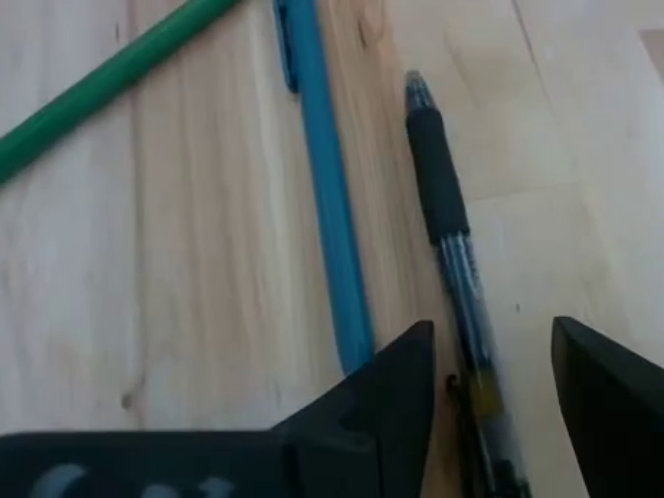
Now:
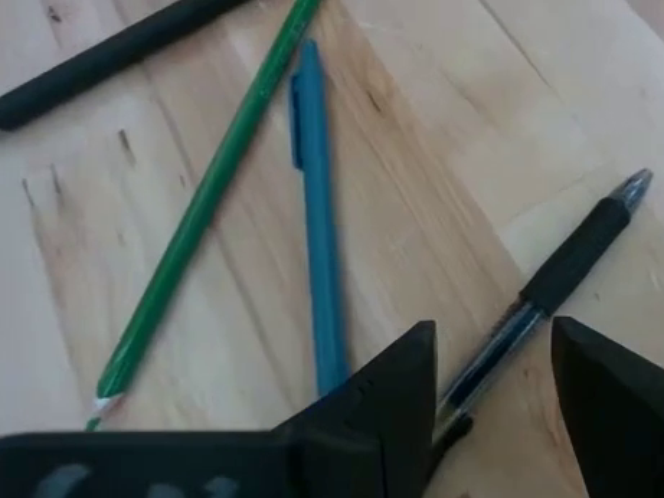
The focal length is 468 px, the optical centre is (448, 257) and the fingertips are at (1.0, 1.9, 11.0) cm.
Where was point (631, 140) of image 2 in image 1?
[606, 171]
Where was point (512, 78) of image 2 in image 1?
[510, 65]
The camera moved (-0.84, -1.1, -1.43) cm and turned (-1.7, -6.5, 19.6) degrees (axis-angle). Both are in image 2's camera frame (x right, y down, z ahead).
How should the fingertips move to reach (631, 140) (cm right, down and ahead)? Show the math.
In image 1: (606, 171)
Lens distortion: small
Without the rotation = (606, 171) rotated by (1.7, 6.5, -19.6) degrees = (625, 93)
Parallax in y = 93 - 140 = -47 px
Pixels from centre = 93 - 257 = -164 px
Depth = (focal length * move down - pixels from centre * move ahead) / parallax = (468 * (-1.1) - (-164) * (-1.43)) / (-47) = (-514.8 - 234.52) / (-47) = -749.32 / (-47) = 15.9 cm
Right of the camera = (x - centre x) * depth / focal length = (631 - 448) * 15.9 / 468 = 6.2 cm
Down from the camera = (y - centre y) * depth / focal length = (140 - 257) * 15.9 / 468 = -4.0 cm
From the fingertips = (right, down, depth) - fingertips = (6.2, -4.0, 15.9) - (1.0, 1.9, 11.0) = (5.2, -5.9, 4.9) cm
Is that point where the fingertips would close? no
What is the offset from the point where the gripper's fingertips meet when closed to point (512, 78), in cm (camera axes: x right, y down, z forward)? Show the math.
In image 1: (510, 65)
Lens distortion: small
Without the rotation = (510, 65) rotated by (1.7, 6.5, -19.6) degrees = (492, 27)
Parallax in y = 27 - 78 = -51 px
Pixels from centre = 27 - 257 = -230 px
Depth = (focal length * move down - pixels from centre * move ahead) / parallax = (468 * (-1.1) - (-230) * (-1.43)) / (-51) = (-514.8 - 328.9) / (-51) = -843.7 / (-51) = 16.5 cm
Right of the camera = (x - centre x) * depth / focal length = (512 - 448) * 16.5 / 468 = 2.3 cm
Down from the camera = (y - centre y) * depth / focal length = (78 - 257) * 16.5 / 468 = -6.3 cm
From the fingertips = (right, down, depth) - fingertips = (2.3, -6.3, 16.5) - (1.0, 1.9, 11.0) = (1.3, -8.2, 5.5) cm
Is that point where the fingertips would close? no
